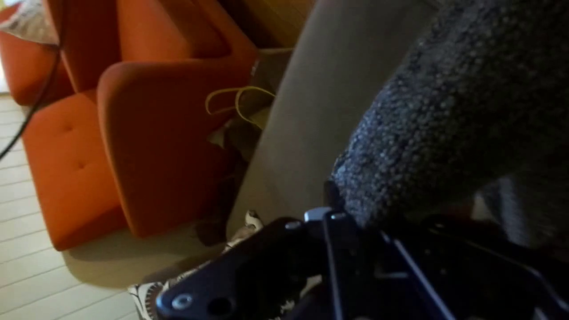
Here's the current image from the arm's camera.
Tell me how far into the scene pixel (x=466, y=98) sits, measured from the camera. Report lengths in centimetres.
10.6 cm
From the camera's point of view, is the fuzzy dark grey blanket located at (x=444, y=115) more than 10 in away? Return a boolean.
false
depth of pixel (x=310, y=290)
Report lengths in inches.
3.6 in
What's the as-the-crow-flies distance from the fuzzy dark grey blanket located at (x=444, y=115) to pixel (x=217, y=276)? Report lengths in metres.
0.088 m
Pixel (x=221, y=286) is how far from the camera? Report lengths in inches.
3.5 in
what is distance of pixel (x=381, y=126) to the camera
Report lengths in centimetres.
12.5 cm
